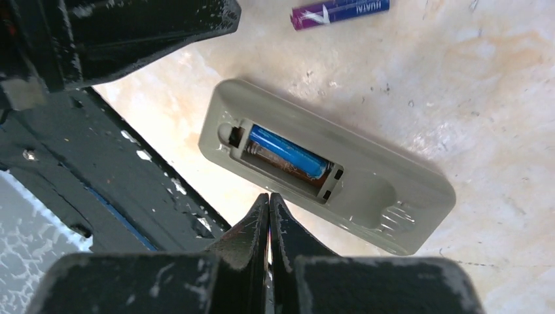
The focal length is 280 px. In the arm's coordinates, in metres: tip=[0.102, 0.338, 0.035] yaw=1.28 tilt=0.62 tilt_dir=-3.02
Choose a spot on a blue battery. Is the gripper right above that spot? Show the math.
Blue battery: at (295, 155)
Spot straight below the gripper: (281, 181)
Error right in the image: about 0.013 m
Error up in the image: about 0.024 m
Image right, in the arm's axes = (cos(yaw), sin(yaw)) = (cos(1.28), sin(1.28)) = (0.287, 0.958)
Image up, in the arm's axes = (-sin(yaw), cos(yaw)) = (-0.958, 0.287)
Move = error right * image right + error up * image up = 0.013 * (0.287, 0.958) + 0.024 * (-0.958, 0.287) = (-0.019, 0.019) m
New position = tip + move = (0.102, 0.338) + (-0.019, 0.019) = (0.083, 0.357) m
Distance to move = sqrt((-0.019)^2 + 0.019^2) = 0.027 m
Lined up (within 0.02 m)? 0.027 >= 0.02, so no
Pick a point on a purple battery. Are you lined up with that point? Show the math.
Purple battery: at (322, 13)
Spot straight below the gripper: (281, 181)
Error right in the image: about 0.021 m
Error up in the image: about 0.089 m
Image right, in the arm's axes = (cos(yaw), sin(yaw)) = (cos(1.28), sin(1.28)) = (0.287, 0.958)
Image up, in the arm's axes = (-sin(yaw), cos(yaw)) = (-0.958, 0.287)
Move = error right * image right + error up * image up = 0.021 * (0.287, 0.958) + 0.089 * (-0.958, 0.287) = (-0.079, 0.046) m
New position = tip + move = (0.102, 0.338) + (-0.079, 0.046) = (0.023, 0.384) m
Distance to move = sqrt((-0.079)^2 + 0.046^2) = 0.091 m
Lined up (within 0.02 m)? 0.091 >= 0.02, so no
